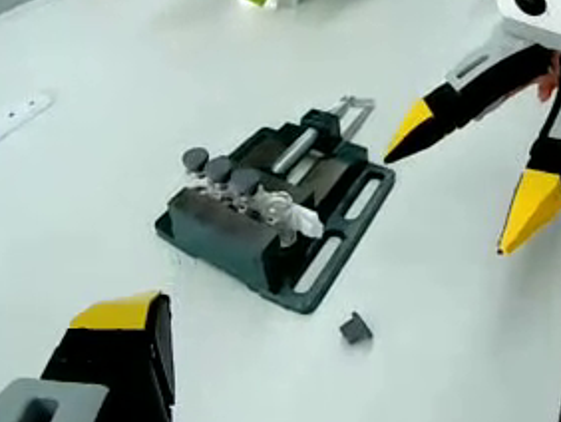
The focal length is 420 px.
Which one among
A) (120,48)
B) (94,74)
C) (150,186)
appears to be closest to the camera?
(150,186)

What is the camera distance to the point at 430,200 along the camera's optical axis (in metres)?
0.323

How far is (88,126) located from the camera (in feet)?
1.415

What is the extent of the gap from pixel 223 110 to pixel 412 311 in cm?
29.0

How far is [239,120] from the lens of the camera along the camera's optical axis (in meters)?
0.424

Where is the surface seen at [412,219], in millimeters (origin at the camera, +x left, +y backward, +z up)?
(-99, -308, -8)

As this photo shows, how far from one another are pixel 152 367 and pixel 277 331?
171mm

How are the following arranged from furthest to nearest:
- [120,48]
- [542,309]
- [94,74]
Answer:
[120,48]
[94,74]
[542,309]

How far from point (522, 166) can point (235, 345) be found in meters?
0.293

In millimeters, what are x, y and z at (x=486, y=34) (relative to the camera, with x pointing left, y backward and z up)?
(-334, -590, 289)

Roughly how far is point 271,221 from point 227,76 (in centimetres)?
29.7

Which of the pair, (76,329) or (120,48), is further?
(120,48)

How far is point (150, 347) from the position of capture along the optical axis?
9.1cm

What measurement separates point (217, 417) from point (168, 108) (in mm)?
332

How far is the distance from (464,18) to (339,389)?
0.683 m

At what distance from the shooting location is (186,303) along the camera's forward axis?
270mm

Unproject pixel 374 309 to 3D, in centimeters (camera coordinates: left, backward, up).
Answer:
(-5.6, -25.6, -6.3)

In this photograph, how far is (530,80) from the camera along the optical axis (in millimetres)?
237

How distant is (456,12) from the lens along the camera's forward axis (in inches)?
26.23

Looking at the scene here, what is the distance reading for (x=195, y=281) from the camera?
28.2 cm

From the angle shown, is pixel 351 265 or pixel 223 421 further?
pixel 351 265

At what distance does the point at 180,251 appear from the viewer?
30.2cm

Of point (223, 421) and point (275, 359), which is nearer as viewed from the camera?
point (223, 421)
